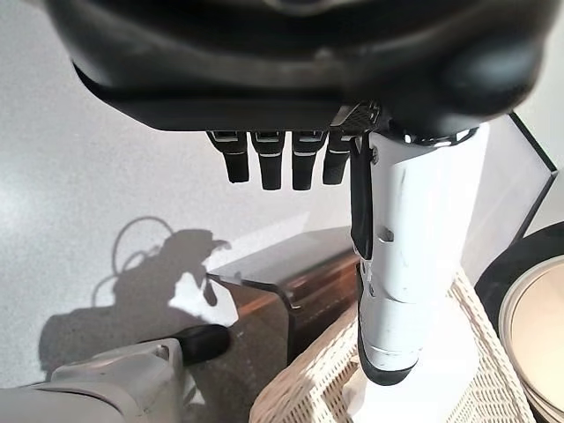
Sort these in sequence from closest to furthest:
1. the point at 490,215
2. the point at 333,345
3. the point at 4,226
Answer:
the point at 333,345 < the point at 4,226 < the point at 490,215

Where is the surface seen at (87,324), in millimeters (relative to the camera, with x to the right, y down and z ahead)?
(-382, 224, 536)

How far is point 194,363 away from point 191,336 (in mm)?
52

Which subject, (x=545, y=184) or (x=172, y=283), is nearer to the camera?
(x=172, y=283)

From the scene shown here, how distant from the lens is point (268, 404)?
233 mm

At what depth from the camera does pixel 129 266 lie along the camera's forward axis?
590 mm

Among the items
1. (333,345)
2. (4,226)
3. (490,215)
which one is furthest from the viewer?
(490,215)

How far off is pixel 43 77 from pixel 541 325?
111.5cm

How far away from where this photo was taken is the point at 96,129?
646 millimetres

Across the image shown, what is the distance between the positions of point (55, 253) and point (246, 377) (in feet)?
1.51

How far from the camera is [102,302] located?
0.55 m

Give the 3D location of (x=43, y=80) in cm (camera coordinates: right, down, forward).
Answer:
(-54.8, -28.1, 62.9)

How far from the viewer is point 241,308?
2.144 feet

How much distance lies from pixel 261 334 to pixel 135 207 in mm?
402

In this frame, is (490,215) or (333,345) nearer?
(333,345)

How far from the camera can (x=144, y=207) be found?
0.64 m

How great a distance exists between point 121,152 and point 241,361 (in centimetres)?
54.0

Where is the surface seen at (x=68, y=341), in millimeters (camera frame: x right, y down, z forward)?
(-405, 247, 518)

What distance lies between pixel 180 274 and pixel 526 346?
2.186 feet

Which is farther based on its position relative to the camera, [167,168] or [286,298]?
[167,168]

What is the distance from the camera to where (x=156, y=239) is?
24.65 inches

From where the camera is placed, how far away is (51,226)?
559mm

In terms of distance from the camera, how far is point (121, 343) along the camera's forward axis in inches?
21.58
